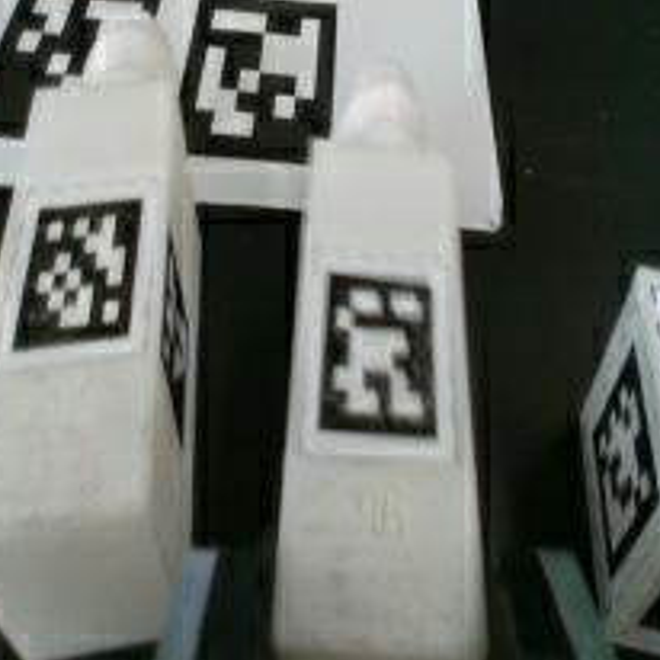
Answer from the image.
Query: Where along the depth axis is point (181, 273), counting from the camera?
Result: Approximately 10.7 cm
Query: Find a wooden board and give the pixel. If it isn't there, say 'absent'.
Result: absent
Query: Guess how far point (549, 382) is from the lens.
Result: Approximately 12.3 cm
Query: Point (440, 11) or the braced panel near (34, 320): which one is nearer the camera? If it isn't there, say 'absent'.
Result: absent
